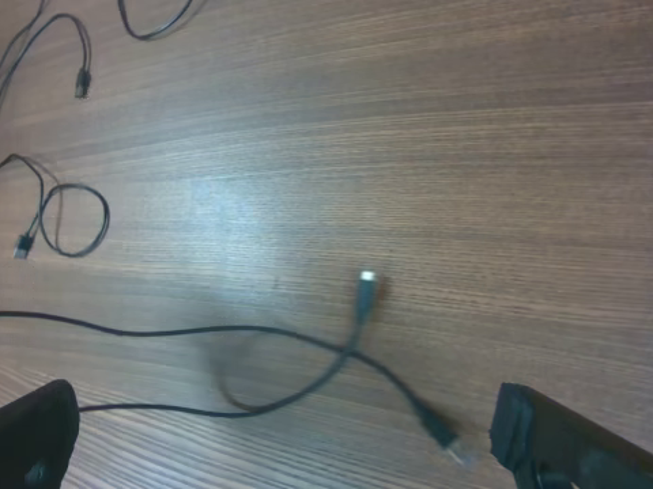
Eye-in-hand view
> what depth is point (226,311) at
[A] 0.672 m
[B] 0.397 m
B
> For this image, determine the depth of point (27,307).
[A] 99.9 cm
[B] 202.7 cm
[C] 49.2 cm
C
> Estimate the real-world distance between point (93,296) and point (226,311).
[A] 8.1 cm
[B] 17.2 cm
B
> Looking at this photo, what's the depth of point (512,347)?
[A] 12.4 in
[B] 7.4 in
A
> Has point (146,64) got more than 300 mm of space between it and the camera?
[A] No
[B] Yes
B
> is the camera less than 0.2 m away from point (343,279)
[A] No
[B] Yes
A
